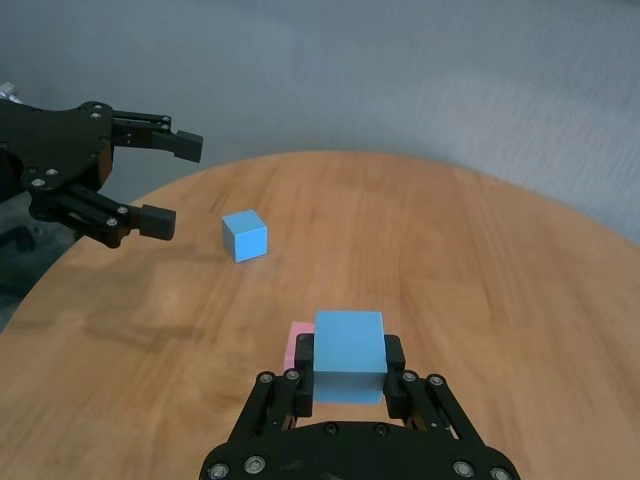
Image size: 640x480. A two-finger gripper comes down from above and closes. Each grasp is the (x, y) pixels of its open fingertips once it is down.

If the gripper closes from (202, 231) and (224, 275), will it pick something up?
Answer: No

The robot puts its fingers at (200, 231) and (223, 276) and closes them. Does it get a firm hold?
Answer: No

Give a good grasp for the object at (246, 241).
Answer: [[215, 251], [271, 235]]

